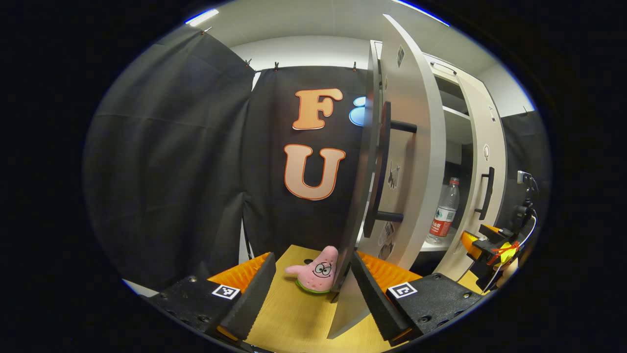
### Distance of the spot at pixel (331, 231) from the lens?
85.2 cm

### Distance of the spot at pixel (317, 87) from the lens?
81.7 cm

### Distance of the spot at pixel (327, 273) from the lens?
44.3 cm

### Distance of the spot at pixel (254, 96) from the lens?
85.6 cm

### Distance of the spot at pixel (186, 170) from the lens?
51.2 cm

### Distance of the spot at pixel (299, 104) from the lens?
83.6 cm

### depth from camera for the spot at pixel (298, 176)
85.7 cm

### How long would a straight line from the spot at pixel (254, 96) to the spot at pixel (186, 170) be?
68.9 cm

